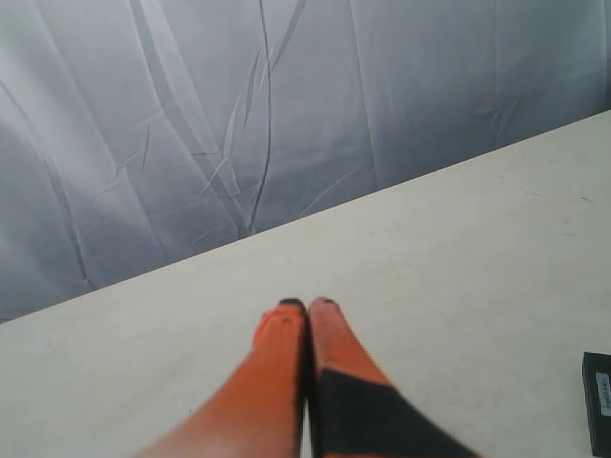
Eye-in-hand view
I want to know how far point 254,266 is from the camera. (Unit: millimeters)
660 mm
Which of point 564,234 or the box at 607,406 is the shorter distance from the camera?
the box at 607,406
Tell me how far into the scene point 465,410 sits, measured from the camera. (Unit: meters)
0.441 m
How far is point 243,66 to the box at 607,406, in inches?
23.2 in
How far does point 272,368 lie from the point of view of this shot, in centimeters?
8.5 cm
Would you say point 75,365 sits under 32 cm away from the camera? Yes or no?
no
